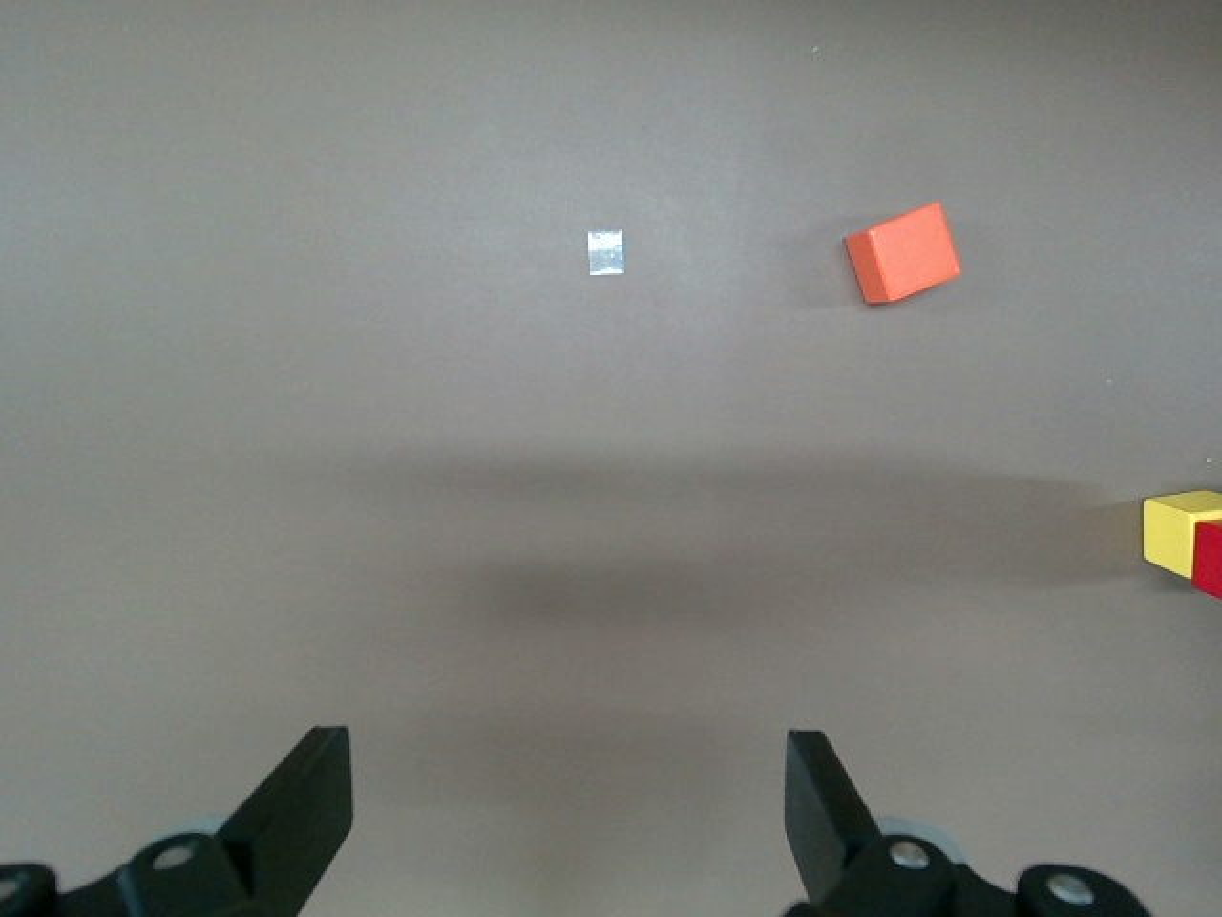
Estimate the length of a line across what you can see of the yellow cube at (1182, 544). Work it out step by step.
True size ≈ 6.1 cm
Edges: (1182, 493), (1182, 575)
Size in pixels = 575 − 493 = 82 px
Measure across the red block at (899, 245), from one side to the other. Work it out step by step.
True size ≈ 5.0 cm
Edges: (889, 218), (917, 291)
Size in pixels = √((917 − 889)² + (291 − 218)²) = 78 px
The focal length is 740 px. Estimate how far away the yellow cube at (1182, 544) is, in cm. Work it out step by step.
Distance = focal length × true size ÷ size in pixels = 740 × 6.1 ÷ 82 = 55.0 cm
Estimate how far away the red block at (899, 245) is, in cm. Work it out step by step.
Distance = focal length × true size ÷ size in pixels = 740 × 5.0 ÷ 78 = 47.4 cm
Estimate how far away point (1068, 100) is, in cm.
50.3
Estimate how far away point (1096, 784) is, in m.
0.597
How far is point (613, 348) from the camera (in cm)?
53.0
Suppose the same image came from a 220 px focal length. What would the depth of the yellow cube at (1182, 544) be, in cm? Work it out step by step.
Distance = focal length × true size ÷ size in pixels = 220 × 6.1 ÷ 82 = 16.4 cm
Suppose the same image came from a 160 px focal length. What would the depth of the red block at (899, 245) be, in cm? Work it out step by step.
Distance = focal length × true size ÷ size in pixels = 160 × 5.0 ÷ 78 = 10.3 cm
